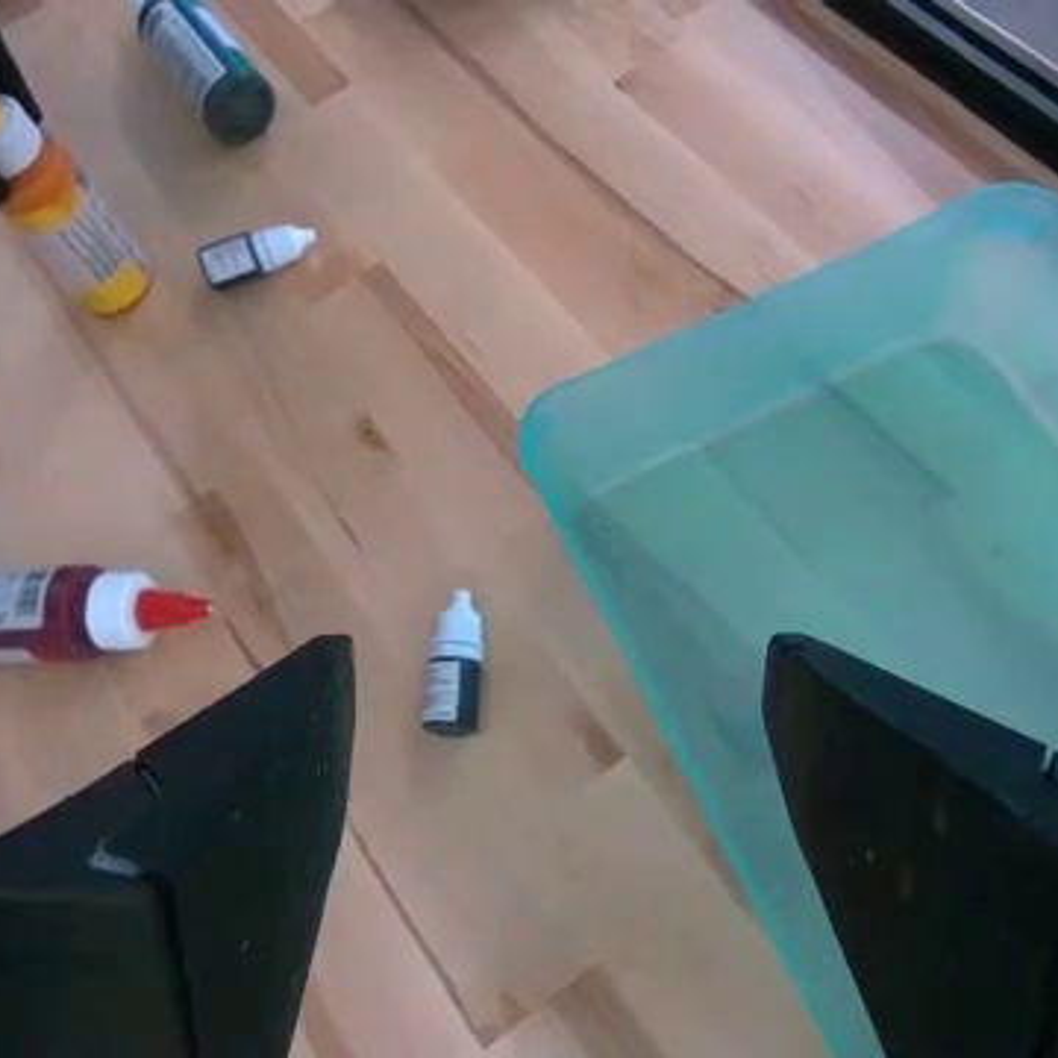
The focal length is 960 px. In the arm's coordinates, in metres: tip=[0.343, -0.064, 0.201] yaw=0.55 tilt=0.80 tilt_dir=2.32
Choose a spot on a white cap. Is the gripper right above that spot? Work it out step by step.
White cap: at (456, 627)
Spot straight below the gripper: (663, 860)
Gap right in the picture ≈ -0.063 m
Gap up in the picture ≈ 0.074 m
Picture right, in the arm's axes = (cos(yaw), sin(yaw)) = (cos(0.55), sin(0.55)) = (0.853, 0.523)
Picture up, in the arm's axes = (-sin(yaw), cos(yaw)) = (-0.523, 0.853)
Move = gap right * picture right + gap up * picture up = -0.063 * (0.853, 0.523) + 0.074 * (-0.523, 0.853) = (-0.092, 0.030) m
New position = tip + move = (0.343, -0.064) + (-0.092, 0.030) = (0.251, -0.034) m
Length of the move = sqrt((-0.092)^2 + 0.030^2) = 0.097 m
Lined up (within 0.02 m)? 0.097 >= 0.02, so no
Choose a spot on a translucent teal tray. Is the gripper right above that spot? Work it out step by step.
Translucent teal tray: at (936, 468)
Spot straight below the gripper: (663, 860)
Gap right in the picture ≈ 0.104 m
Gap up in the picture ≈ 0.128 m
Picture right, in the arm's axes = (cos(yaw), sin(yaw)) = (cos(0.55), sin(0.55)) = (0.853, 0.523)
Picture up, in the arm's axes = (-sin(yaw), cos(yaw)) = (-0.523, 0.853)
Move = gap right * picture right + gap up * picture up = 0.104 * (0.853, 0.523) + 0.128 * (-0.523, 0.853) = (0.022, 0.164) m
New position = tip + move = (0.343, -0.064) + (0.022, 0.164) = (0.365, 0.100) m
Length of the move = sqrt(0.022^2 + 0.164^2) = 0.165 m
Lined up (within 0.02 m)? 0.165 >= 0.02, so no
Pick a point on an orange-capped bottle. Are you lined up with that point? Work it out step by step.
Orange-capped bottle: at (92, 254)
Spot straight below the gripper: (663, 860)
Gap right in the picture ≈ -0.209 m
Gap up in the picture ≈ 0.231 m
Picture right, in the arm's axes = (cos(yaw), sin(yaw)) = (cos(0.55), sin(0.55)) = (0.853, 0.523)
Picture up, in the arm's axes = (-sin(yaw), cos(yaw)) = (-0.523, 0.853)
Move = gap right * picture right + gap up * picture up = -0.209 * (0.853, 0.523) + 0.231 * (-0.523, 0.853) = (-0.299, 0.088) m
New position = tip + move = (0.343, -0.064) + (-0.299, 0.088) = (0.044, 0.024) m
Length of the move = sqrt((-0.299)^2 + 0.088^2) = 0.312 m
Lined up (within 0.02 m)? 0.312 >= 0.02, so no
